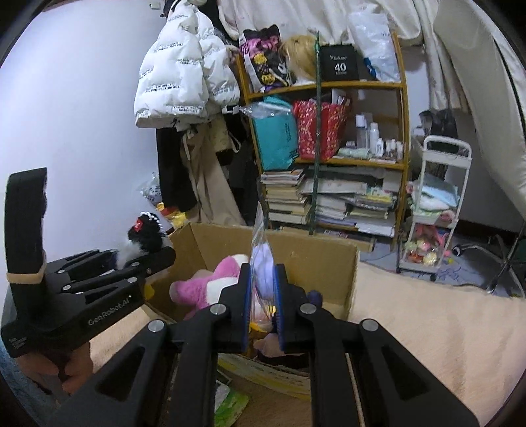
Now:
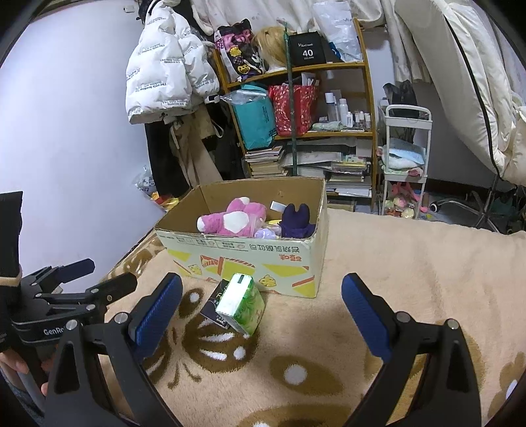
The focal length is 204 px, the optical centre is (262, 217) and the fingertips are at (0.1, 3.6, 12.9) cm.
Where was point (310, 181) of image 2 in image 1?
[337, 246]
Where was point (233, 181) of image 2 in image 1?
[232, 226]
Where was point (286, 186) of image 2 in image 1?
[302, 246]
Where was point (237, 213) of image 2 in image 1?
[226, 282]
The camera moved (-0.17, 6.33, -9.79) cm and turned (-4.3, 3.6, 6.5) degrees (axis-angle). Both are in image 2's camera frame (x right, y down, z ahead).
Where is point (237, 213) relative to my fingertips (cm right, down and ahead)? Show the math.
Match in image 1: (226, 282)
Lens distortion: small
Corrected for the turn = (226, 282) rotated by (4.3, -3.6, -6.5) degrees = (220, 270)
Shift in y = 270 - 213 = 57 px
Pixels from centre = 270 - 217 = 53 px
Depth = (focal length × move down - pixels from centre × move ahead) / shift = (204 × 6.33 - 53 × (-9.79)) / 57 = (1291.32 - (-518.87)) / 57 = 1810.19 / 57 = 31.8 cm
Right of the camera = (x - centre x) × depth / focal length = (237 - 262) × 31.8 / 204 = -3.9 cm
Down from the camera = (y - centre y) × depth / focal length = (213 - 217) × 31.8 / 204 = -0.6 cm
Offset = (right, down, depth) - fingertips = (-3.9, -0.6, 31.8) - (0.1, 3.6, 12.9) = (-4.0, -4.2, 18.9) cm
Would the fingertips close on that exact spot? no
